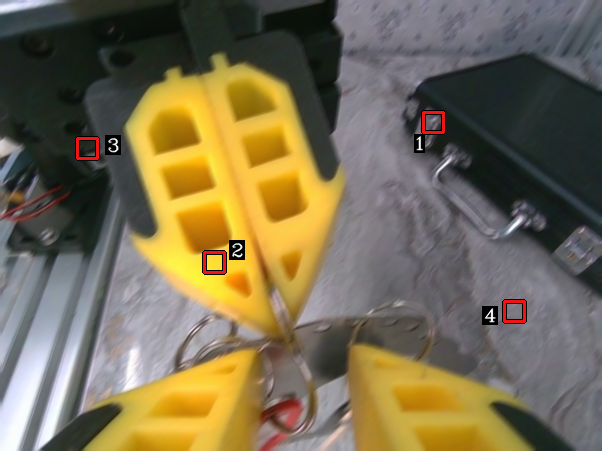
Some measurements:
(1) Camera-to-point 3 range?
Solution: 12.4 cm
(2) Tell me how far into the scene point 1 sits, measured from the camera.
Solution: 40.3 cm
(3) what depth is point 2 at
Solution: 8.2 cm
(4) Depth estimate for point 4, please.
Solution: 30.6 cm
